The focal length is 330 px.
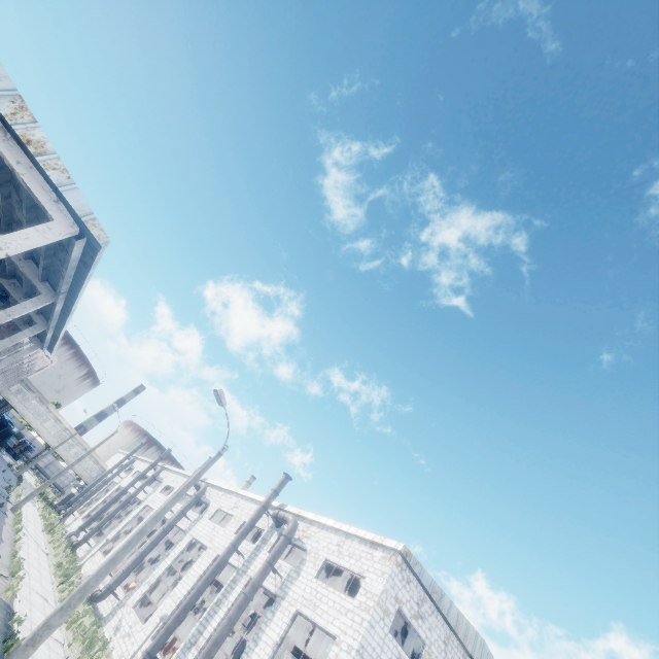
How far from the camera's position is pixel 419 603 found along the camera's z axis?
16172mm

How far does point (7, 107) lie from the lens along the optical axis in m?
7.86

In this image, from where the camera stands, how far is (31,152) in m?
8.00

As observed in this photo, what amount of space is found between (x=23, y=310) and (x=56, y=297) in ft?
4.43

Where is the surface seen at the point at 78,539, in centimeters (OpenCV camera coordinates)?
(-2801, 2341, 3681)

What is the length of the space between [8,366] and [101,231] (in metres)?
34.5

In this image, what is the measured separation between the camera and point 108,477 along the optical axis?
5112cm

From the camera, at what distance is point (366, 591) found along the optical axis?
1504 cm

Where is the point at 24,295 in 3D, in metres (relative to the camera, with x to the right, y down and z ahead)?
(-15.75, -1.78, 17.00)

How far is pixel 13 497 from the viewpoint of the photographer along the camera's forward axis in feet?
103

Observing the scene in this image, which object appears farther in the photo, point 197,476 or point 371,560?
point 371,560

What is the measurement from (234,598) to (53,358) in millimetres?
51431

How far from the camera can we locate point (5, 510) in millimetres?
25234

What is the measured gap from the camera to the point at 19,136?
7902mm

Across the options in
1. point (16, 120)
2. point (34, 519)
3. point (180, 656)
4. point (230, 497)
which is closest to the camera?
point (16, 120)

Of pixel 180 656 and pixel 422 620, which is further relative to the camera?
pixel 180 656

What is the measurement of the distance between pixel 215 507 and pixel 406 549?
1838cm

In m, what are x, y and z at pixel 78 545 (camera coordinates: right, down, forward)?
(-25.09, 21.58, 32.97)

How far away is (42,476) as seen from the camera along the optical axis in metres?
66.8

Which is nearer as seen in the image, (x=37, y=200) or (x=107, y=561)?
(x=37, y=200)

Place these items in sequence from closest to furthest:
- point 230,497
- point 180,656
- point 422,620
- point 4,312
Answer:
point 4,312 < point 422,620 < point 180,656 < point 230,497

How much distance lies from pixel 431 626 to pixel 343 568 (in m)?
5.17

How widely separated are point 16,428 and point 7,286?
2528 inches
